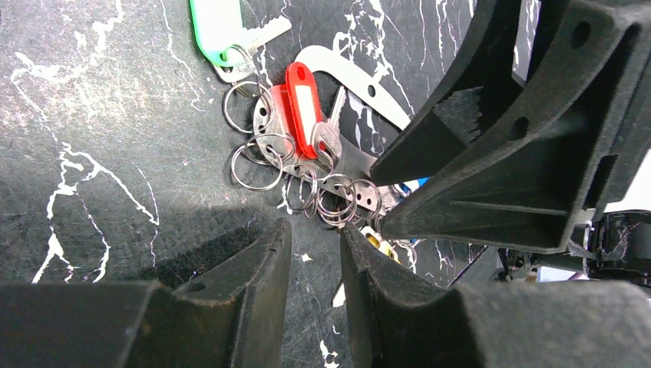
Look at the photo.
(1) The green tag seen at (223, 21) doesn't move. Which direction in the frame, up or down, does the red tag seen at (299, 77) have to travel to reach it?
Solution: Up.
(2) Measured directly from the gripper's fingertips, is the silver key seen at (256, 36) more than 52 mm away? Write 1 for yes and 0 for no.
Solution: 1
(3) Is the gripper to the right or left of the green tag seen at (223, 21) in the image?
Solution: Right.
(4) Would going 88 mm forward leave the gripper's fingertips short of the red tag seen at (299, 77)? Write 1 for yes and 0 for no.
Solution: 0
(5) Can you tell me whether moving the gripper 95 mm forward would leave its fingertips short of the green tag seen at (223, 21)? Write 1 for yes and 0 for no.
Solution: 0
